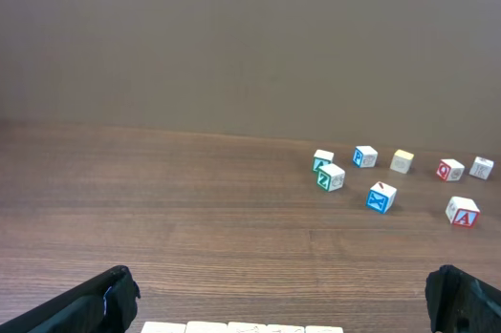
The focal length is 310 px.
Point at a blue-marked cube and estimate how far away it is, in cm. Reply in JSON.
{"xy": [382, 194], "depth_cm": 43.0}
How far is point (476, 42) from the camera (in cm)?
55.4
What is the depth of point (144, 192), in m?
0.418
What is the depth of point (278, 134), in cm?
62.3
